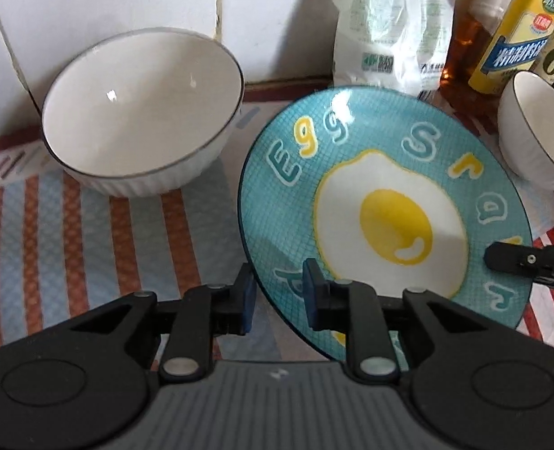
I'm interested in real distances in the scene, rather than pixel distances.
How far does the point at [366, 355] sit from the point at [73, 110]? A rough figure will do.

0.20 metres.

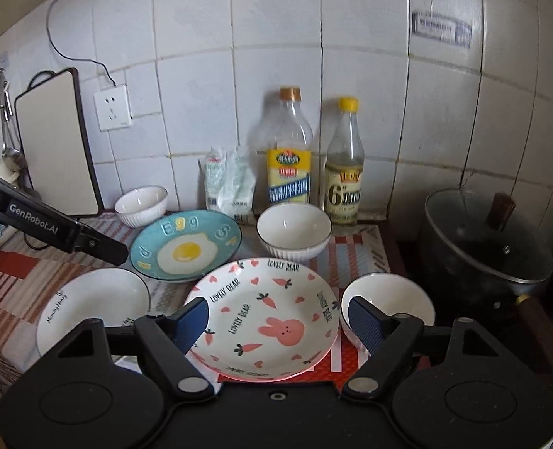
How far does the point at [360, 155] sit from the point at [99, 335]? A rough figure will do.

0.46 metres.

